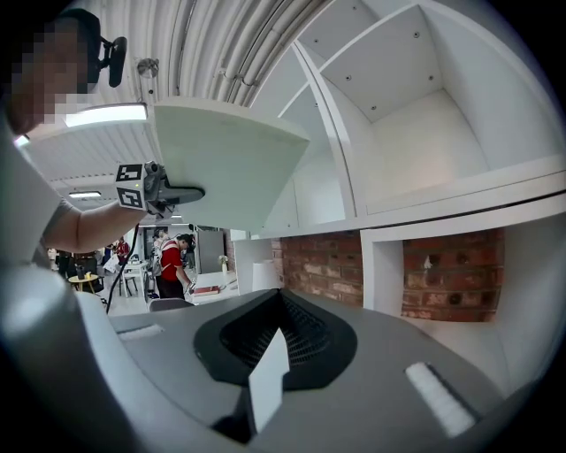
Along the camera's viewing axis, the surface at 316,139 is 469 mm out.
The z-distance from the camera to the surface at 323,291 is 582 mm.
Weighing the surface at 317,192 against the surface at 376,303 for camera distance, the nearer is the surface at 376,303.
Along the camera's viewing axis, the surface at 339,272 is 516 mm out.
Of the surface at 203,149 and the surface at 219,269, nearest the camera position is the surface at 203,149.
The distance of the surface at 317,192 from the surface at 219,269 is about 2666 mm.
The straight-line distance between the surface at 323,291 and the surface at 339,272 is 145 mm.
